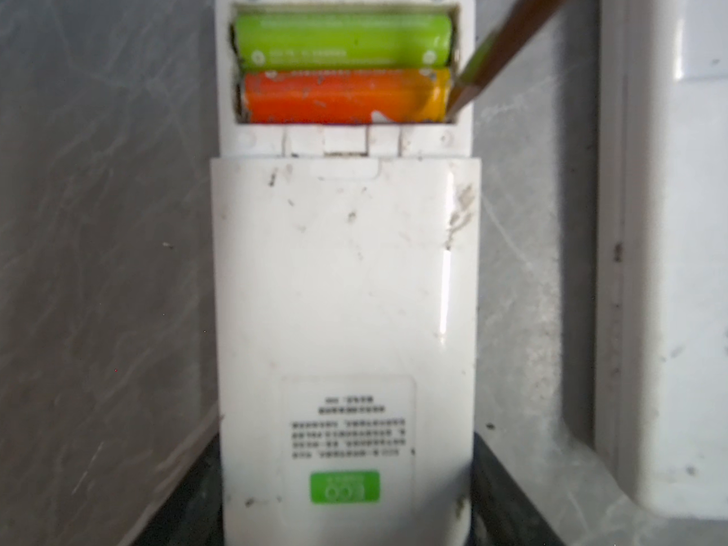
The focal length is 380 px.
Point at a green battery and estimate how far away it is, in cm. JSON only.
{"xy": [343, 37], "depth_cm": 7.5}
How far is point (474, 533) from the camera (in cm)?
8.4
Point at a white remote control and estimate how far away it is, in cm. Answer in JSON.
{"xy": [343, 268], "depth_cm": 7.5}
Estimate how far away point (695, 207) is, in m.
0.072
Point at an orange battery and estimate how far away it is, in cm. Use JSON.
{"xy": [343, 96], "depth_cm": 7.5}
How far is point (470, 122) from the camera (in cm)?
7.7
